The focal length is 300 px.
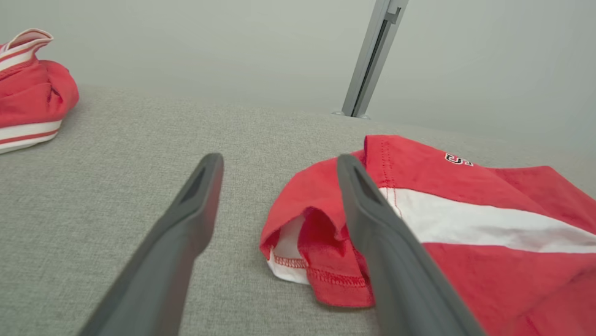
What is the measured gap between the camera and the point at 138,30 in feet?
2.017

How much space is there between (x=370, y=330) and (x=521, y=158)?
1.238 ft

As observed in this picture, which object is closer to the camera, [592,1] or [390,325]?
[390,325]

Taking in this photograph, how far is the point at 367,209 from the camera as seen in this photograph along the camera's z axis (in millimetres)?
81

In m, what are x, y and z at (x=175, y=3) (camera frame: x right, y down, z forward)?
(-0.253, -0.340, 0.590)

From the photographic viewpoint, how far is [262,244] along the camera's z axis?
0.641 ft

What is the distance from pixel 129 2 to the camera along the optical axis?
581 millimetres

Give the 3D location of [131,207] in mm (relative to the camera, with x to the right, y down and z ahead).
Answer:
(-125, 30, 226)

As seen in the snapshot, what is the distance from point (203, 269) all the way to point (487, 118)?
2.779 feet

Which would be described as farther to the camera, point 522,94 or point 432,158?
point 522,94

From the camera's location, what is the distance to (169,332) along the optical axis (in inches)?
2.59

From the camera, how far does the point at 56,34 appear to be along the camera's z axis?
606 millimetres

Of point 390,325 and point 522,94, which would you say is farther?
point 522,94

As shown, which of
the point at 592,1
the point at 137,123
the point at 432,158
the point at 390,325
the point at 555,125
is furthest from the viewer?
the point at 555,125

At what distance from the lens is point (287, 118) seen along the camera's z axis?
0.396m

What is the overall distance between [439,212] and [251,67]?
22.58 inches

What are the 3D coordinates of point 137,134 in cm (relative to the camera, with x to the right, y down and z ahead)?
(-16.4, -3.4, 30.2)

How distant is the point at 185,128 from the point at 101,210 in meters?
0.135

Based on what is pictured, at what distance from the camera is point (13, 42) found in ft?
0.950

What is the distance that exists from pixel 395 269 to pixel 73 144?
0.310 meters

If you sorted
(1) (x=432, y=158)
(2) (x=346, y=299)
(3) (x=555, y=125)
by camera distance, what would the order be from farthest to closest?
(3) (x=555, y=125) > (1) (x=432, y=158) > (2) (x=346, y=299)

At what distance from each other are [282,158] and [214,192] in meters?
0.223

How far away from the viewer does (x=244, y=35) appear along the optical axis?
25.03 inches
